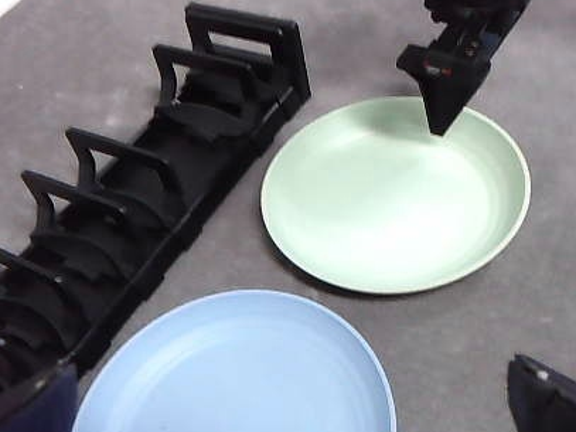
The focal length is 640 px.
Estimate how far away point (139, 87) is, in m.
0.66
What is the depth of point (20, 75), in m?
0.70
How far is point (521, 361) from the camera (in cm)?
13.3
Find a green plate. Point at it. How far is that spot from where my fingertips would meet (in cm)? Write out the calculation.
Where the fingertips would meet: at (293, 380), depth: about 13.3 cm
Green plate: at (378, 206), depth: about 50.1 cm
Ahead = object depth - fingertip depth = 50.1 - 13.3 = 36.8 cm
Right of the fingertips: about 6.6 cm
Down from the fingertips: about -6.2 cm
Total distance = sqrt(ahead^2 + right^2 + down^2) = sqrt(36.8^2 + 6.6^2 + (-6.2)^2) = 37.9 cm
